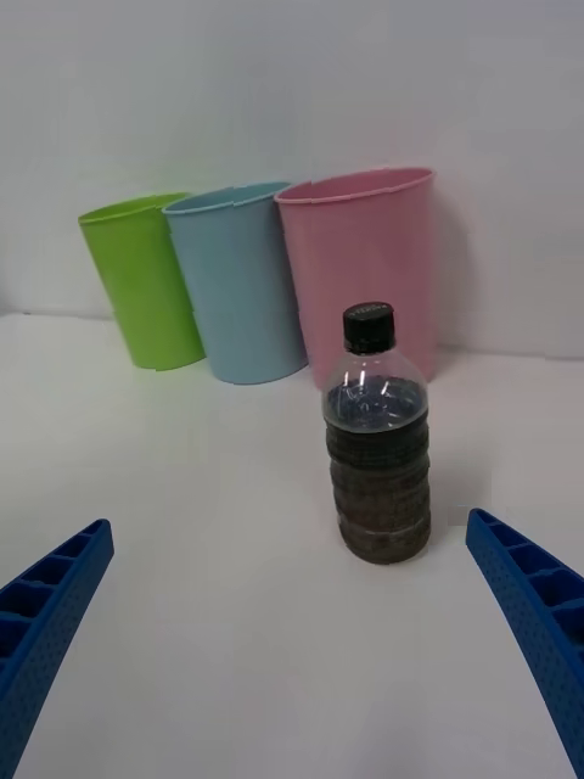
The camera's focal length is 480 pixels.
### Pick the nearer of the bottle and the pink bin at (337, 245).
That would be the bottle.

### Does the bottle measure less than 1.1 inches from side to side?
no

